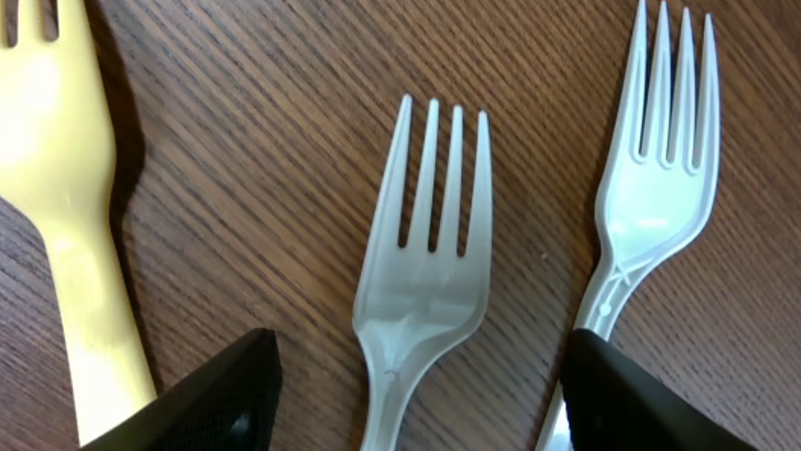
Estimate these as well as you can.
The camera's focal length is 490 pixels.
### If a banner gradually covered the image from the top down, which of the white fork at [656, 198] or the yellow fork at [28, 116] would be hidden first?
The yellow fork.

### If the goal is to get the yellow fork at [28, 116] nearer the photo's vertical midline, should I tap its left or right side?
Left.

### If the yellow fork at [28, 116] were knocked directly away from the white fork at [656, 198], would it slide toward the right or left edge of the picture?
Left.

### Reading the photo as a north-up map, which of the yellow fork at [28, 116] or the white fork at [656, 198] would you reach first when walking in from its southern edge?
The white fork.

